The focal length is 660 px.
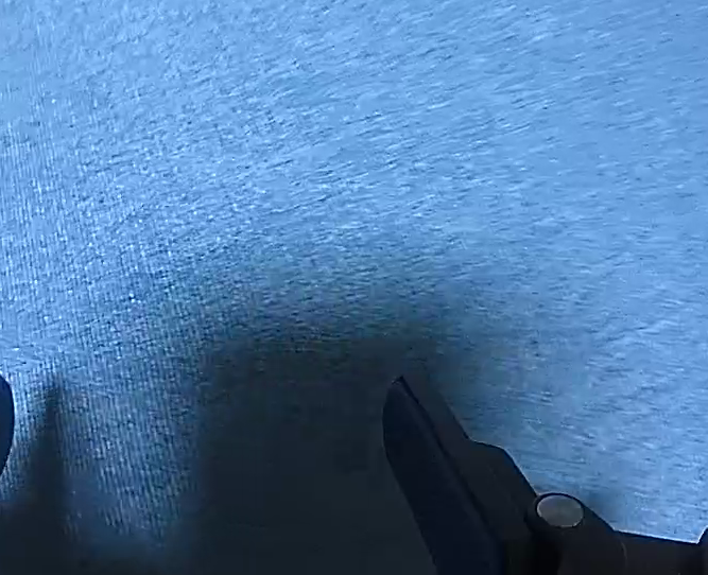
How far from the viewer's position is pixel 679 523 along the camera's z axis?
126 millimetres

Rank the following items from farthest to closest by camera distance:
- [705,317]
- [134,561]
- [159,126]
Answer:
1. [159,126]
2. [705,317]
3. [134,561]

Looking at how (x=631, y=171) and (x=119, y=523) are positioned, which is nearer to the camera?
(x=119, y=523)

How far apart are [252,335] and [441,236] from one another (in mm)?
49

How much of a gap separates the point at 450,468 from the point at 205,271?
0.080 meters

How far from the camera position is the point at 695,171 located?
16.0cm

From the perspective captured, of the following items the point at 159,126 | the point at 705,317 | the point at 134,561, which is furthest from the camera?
the point at 159,126

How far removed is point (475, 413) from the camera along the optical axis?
5.39 inches

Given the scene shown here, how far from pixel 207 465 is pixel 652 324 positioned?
0.105m

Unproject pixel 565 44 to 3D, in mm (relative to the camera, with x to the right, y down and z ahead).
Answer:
(66, -68, 177)

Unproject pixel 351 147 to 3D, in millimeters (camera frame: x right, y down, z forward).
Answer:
(0, -35, 163)

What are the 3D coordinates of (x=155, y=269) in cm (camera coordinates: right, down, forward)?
(-4.7, -0.4, 15.0)

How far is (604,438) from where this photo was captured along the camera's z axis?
0.439 feet

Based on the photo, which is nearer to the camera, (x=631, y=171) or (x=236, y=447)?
(x=236, y=447)

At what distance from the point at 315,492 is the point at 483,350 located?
0.047 meters

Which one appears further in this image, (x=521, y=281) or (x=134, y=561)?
(x=521, y=281)

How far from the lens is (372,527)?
12.8 centimetres

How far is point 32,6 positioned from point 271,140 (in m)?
0.109

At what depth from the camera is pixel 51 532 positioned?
0.125m

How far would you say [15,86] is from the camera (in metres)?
0.175

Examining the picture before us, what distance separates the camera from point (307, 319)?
5.72 inches

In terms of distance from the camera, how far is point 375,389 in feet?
0.457

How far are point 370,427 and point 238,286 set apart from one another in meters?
0.044
